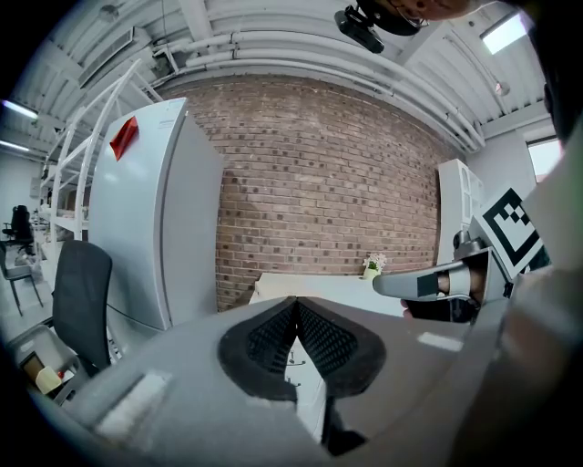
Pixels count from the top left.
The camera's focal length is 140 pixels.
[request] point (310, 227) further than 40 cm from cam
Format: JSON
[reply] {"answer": true}
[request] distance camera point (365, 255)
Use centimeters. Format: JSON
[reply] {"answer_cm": 100.8}
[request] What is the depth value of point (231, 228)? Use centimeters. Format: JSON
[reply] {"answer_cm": 89.9}
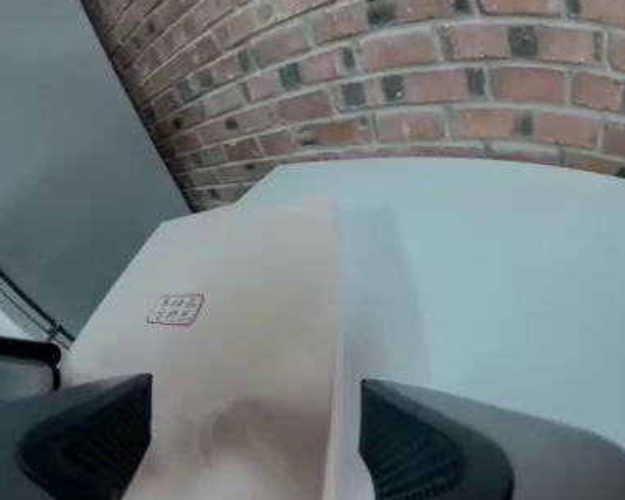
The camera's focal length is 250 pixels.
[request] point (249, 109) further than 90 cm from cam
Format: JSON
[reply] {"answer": false}
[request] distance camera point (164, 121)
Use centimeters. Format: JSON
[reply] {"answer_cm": 56.0}
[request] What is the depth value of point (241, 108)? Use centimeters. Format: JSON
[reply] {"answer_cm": 46.4}
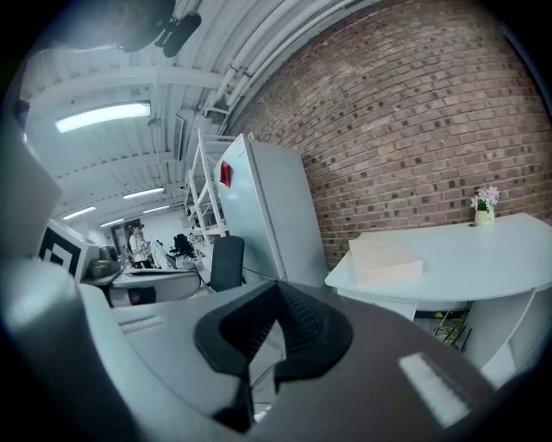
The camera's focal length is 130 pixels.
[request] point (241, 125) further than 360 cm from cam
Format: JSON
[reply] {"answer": false}
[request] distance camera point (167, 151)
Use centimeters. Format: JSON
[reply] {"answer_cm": 208.4}
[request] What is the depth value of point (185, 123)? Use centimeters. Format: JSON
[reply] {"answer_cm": 137.4}
